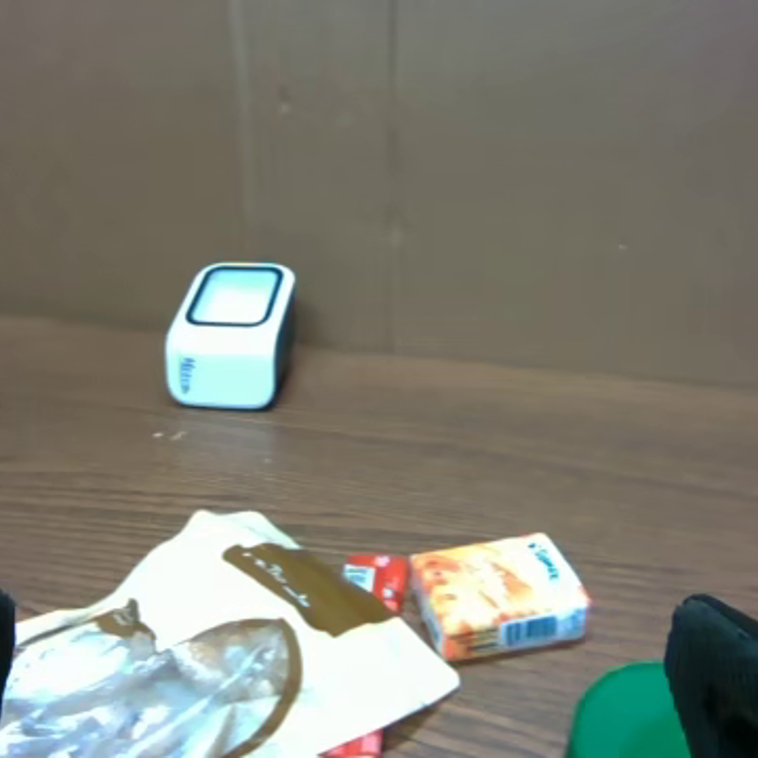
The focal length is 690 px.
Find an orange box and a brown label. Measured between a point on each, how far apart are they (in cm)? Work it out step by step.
Orange box: pixel (502, 596), depth: about 32.1 cm
Brown label: pixel (333, 603), depth: about 32.1 cm
Difference in the image plane: about 7.9 cm
Depth difference = 32.1 - 32.1 = 0.0 cm
Total distance = sqrt(difference in the image plane^2 + depth difference^2) = sqrt(7.9^2 + 0.0^2) = 7.9 cm
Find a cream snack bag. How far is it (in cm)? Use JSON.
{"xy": [323, 670], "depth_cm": 28.0}
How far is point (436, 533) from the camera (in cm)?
40.6
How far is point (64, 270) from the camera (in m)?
0.749
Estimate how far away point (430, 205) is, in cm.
59.0
